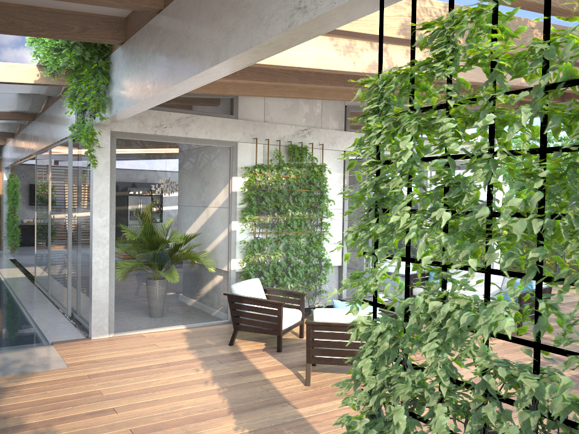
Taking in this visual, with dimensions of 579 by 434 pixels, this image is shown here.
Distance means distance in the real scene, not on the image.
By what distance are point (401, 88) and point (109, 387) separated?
4.19 metres

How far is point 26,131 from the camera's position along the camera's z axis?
12.3m

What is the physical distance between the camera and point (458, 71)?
201 cm

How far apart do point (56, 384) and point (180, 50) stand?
335 centimetres

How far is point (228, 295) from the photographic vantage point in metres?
6.61

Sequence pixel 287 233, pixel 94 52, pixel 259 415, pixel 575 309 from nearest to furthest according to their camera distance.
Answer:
pixel 575 309, pixel 259 415, pixel 94 52, pixel 287 233

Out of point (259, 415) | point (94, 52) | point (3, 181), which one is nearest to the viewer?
point (259, 415)

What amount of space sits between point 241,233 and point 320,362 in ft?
10.1

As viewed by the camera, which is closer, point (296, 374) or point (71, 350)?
point (296, 374)

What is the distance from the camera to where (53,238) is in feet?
30.5

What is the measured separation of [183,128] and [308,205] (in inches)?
89.8

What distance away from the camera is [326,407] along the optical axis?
468cm

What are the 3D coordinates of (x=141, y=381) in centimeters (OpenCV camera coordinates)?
(-145, 161, 528)

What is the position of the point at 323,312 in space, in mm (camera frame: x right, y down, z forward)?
(328, 912, 5156)

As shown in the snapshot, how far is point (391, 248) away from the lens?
2.33 meters

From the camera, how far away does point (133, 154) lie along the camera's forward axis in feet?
23.2

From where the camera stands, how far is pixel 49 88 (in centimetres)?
846

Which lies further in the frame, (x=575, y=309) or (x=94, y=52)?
(x=94, y=52)

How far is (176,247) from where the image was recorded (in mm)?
7431

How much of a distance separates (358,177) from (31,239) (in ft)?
64.9

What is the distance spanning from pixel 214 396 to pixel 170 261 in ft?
9.34

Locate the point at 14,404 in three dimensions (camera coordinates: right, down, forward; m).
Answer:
(-2.36, 1.61, 4.62)
